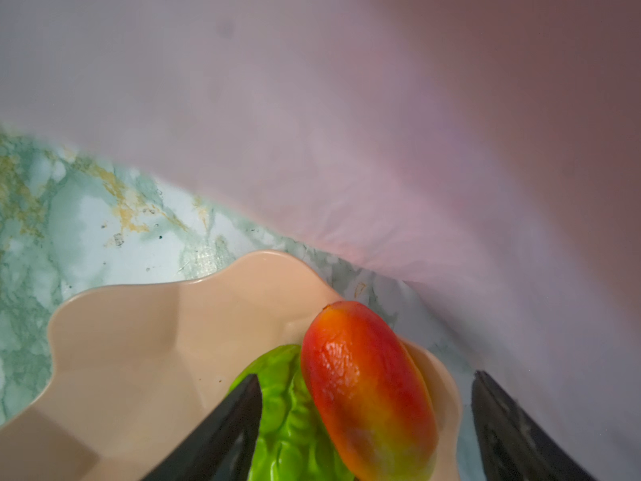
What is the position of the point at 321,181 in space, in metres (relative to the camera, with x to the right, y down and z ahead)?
(0.003, -0.042, 0.203)

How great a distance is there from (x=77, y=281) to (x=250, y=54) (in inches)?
7.67

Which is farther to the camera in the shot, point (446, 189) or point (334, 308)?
point (446, 189)

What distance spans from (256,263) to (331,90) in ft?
0.42

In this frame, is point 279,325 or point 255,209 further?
point 255,209

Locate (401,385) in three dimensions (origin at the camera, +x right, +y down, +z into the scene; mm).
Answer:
(33, 54, 104)

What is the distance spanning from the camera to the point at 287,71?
19.5 centimetres

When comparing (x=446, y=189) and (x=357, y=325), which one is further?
(x=446, y=189)

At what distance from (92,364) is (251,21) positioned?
21.7 cm

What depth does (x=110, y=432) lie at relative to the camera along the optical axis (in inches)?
6.91

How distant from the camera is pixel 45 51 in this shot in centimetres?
24.9

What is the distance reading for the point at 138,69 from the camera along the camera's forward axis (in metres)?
0.24

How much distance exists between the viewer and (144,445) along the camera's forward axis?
0.18 metres

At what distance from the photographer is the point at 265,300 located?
0.551ft

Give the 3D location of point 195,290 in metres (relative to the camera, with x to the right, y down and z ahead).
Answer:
(-0.070, 0.027, 0.171)

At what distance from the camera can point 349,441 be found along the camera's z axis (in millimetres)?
105

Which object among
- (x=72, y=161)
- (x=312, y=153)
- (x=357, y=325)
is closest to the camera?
(x=357, y=325)

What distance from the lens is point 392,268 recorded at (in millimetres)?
188

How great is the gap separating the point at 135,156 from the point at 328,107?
15.1cm

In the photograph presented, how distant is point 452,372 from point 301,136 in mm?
194

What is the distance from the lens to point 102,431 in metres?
0.17

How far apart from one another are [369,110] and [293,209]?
0.09 m

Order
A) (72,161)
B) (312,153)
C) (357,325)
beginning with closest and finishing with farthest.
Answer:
(357,325) → (312,153) → (72,161)
